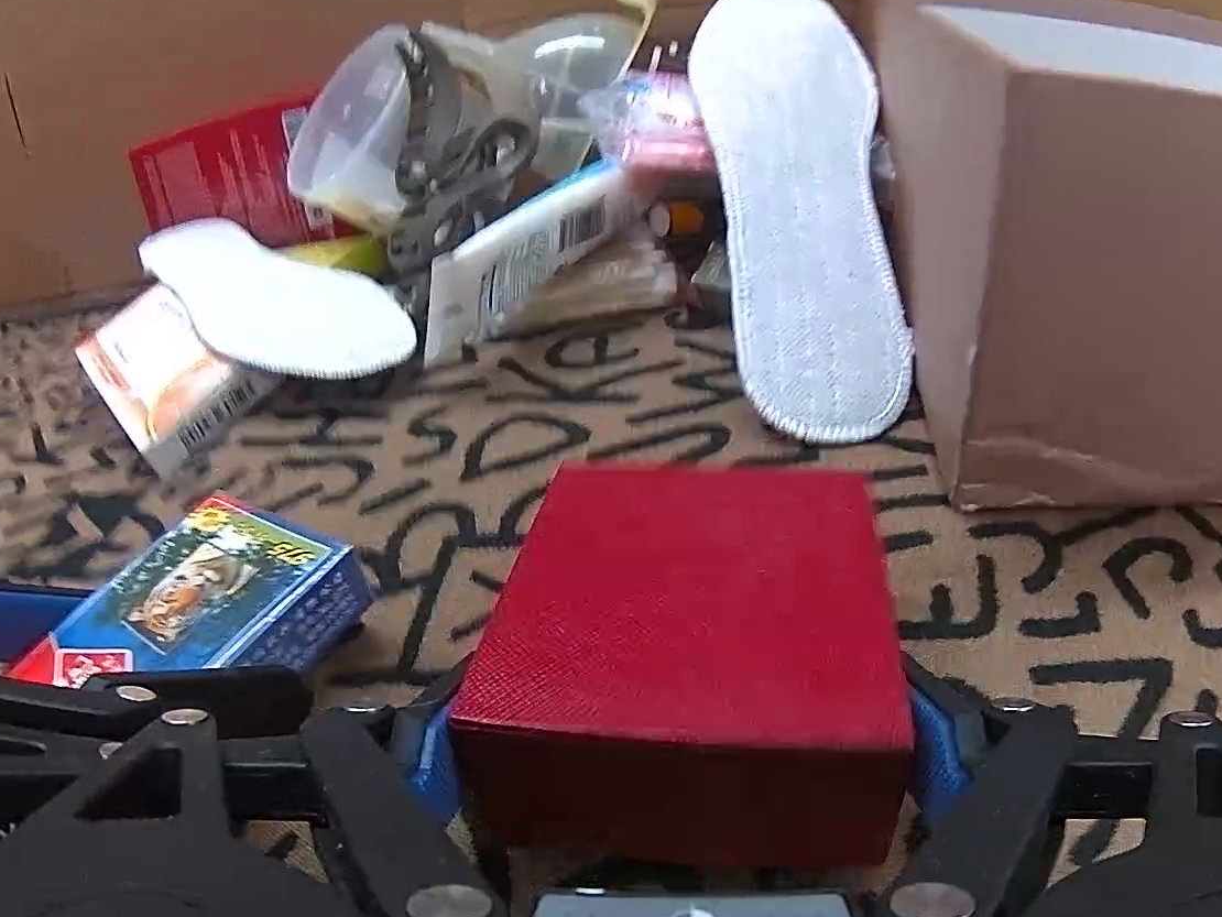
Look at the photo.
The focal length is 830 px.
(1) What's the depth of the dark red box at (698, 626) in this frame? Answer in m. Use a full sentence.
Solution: The dark red box at (698, 626) lies at roughly 0.12 m from the camera.
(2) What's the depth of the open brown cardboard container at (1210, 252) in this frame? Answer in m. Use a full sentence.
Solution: The open brown cardboard container at (1210, 252) lies at roughly 0.16 m from the camera.
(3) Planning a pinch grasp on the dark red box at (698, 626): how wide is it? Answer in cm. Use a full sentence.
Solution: In reality, the dark red box at (698, 626) is 6 cm wide.
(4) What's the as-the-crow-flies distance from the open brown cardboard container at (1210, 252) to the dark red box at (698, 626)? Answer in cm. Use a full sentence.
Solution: Going straight from the open brown cardboard container at (1210, 252) to the dark red box at (698, 626) covers 15 cm.
